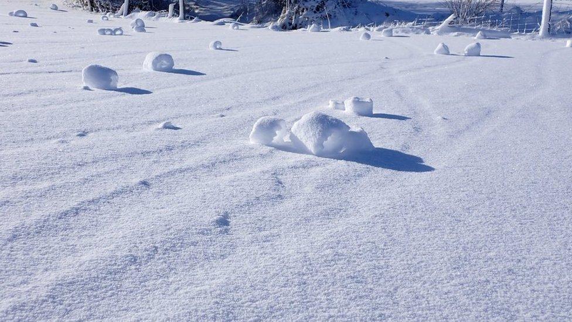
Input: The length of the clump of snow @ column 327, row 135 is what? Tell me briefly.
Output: Roughly 0.45m.
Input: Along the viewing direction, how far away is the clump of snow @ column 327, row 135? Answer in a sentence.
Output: The depth is 4.66m.
